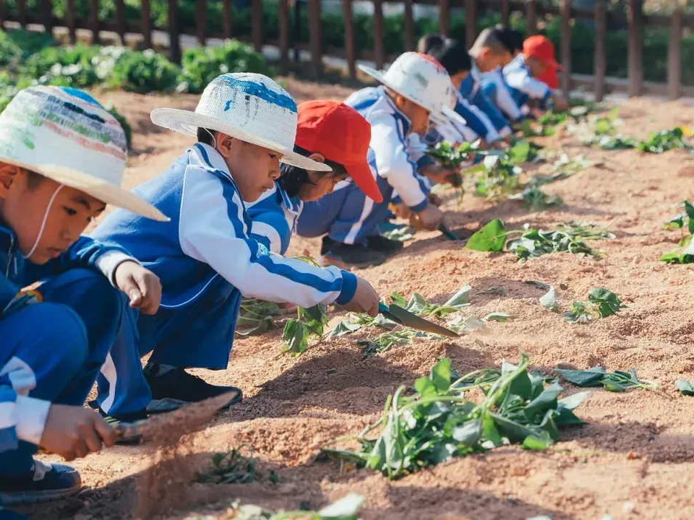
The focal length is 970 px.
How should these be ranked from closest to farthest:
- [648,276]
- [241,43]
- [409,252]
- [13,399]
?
1. [13,399]
2. [648,276]
3. [409,252]
4. [241,43]

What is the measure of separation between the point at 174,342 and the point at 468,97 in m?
4.92

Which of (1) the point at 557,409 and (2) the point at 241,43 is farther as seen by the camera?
(2) the point at 241,43

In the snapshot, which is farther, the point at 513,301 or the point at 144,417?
the point at 513,301

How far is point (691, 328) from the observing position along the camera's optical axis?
342cm

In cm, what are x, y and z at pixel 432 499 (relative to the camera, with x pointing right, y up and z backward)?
(19, -54, -220)

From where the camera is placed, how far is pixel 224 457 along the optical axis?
2.44m

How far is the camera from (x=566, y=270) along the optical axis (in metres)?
4.18

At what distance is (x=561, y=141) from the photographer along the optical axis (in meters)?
8.15

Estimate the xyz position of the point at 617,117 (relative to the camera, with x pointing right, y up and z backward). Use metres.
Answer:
(2.65, 1.40, -9.50)

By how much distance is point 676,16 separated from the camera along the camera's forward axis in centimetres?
1110

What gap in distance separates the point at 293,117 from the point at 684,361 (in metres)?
1.48

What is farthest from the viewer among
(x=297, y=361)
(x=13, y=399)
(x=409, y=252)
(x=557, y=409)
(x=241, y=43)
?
(x=241, y=43)

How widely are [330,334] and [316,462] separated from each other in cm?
115

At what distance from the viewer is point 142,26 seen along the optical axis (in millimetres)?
13904

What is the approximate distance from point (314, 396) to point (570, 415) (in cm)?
88

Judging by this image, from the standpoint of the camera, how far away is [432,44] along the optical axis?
8.39 m

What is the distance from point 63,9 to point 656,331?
46.6 ft

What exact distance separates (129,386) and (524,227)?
2730 mm

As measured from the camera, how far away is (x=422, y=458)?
2370 millimetres

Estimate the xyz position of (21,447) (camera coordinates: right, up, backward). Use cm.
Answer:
(-77, -44, -229)

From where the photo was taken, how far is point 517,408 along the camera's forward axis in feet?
8.28

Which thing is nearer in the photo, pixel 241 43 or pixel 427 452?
pixel 427 452
